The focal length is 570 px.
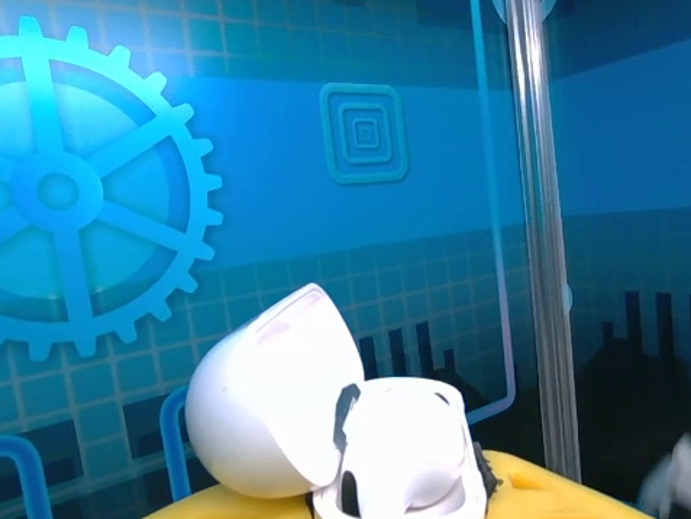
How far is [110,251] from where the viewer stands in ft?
1.75

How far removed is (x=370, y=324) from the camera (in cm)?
67.6

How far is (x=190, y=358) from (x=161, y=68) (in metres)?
0.28

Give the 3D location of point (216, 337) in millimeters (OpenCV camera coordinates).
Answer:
(-129, 79, 581)

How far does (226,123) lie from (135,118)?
87mm

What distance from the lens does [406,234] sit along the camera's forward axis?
70.7 cm

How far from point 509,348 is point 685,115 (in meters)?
0.38

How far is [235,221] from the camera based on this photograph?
0.59m

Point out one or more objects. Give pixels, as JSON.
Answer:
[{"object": "white bud", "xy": [415, 457]}]

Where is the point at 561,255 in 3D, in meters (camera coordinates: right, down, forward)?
(0.314, -0.005, 0.798)

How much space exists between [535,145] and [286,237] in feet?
1.30

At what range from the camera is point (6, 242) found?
1.609 feet

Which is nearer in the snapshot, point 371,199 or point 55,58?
point 55,58

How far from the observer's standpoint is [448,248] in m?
0.74

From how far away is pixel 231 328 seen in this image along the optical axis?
0.59 meters

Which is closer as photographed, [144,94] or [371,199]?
[144,94]

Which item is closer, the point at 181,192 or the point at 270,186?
the point at 181,192

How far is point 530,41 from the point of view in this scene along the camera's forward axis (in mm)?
777
